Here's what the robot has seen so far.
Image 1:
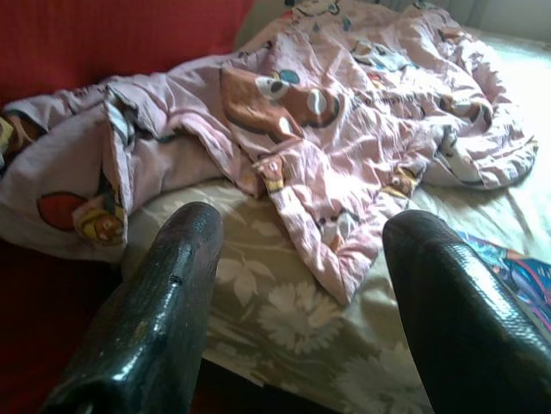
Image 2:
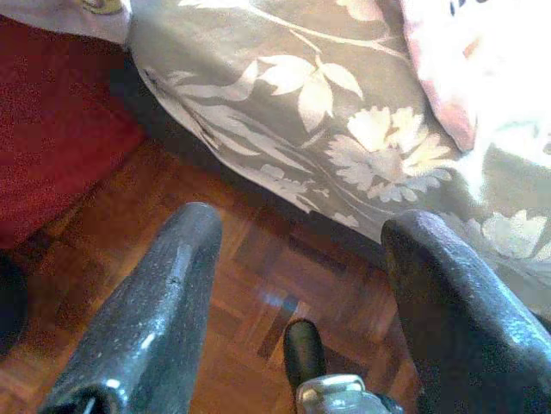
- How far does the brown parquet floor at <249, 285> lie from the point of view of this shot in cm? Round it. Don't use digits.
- Sixty-six centimetres.
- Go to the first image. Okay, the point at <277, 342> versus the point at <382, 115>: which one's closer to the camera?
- The point at <277, 342>.
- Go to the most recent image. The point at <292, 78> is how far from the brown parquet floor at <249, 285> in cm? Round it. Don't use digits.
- Forty-five centimetres.
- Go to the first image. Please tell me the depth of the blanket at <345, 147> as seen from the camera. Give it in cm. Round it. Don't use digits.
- Sixty-two centimetres.
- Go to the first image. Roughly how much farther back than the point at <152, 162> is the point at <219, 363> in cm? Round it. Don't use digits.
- Eight centimetres.
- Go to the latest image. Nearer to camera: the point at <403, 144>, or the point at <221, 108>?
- The point at <403, 144>.
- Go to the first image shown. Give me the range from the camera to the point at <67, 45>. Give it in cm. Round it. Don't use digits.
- Forty-nine centimetres.
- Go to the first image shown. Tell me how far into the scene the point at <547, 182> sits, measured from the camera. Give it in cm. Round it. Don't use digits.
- Sixty-six centimetres.
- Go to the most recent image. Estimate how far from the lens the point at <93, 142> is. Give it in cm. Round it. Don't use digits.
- Fifty-six centimetres.
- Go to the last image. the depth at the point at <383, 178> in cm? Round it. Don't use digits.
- Thirty-two centimetres.
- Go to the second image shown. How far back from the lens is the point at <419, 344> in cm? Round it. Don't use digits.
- Eight centimetres.
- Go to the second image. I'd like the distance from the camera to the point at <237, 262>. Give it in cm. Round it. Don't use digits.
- Sixty-six centimetres.
